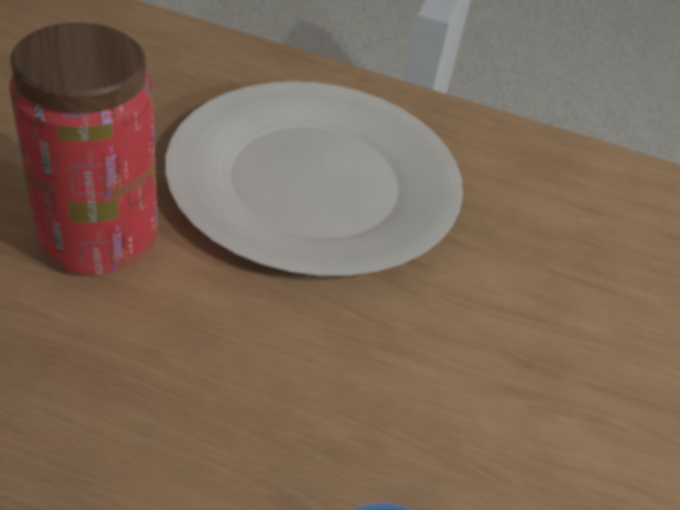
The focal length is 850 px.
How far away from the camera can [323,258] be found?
1.928ft

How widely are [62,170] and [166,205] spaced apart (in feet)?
0.431

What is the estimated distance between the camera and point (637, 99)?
2.560 m

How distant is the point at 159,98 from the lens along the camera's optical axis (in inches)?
28.07

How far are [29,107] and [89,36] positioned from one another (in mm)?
59

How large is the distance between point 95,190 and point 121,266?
7.1 cm

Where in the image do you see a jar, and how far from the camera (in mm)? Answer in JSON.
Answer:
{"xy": [87, 145], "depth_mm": 485}

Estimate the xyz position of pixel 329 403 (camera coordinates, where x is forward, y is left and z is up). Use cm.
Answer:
(51.8, 0.6, -9.1)

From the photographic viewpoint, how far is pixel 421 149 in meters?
0.690

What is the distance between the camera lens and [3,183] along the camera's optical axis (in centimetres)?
61.7

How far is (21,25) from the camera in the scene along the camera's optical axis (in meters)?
0.761

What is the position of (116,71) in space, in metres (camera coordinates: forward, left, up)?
(0.481, 0.126, 0.103)

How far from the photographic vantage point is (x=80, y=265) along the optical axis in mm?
552

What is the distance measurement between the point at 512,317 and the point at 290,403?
6.87 inches

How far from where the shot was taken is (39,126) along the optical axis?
0.478 m

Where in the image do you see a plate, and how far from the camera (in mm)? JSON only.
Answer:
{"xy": [314, 179], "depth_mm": 659}
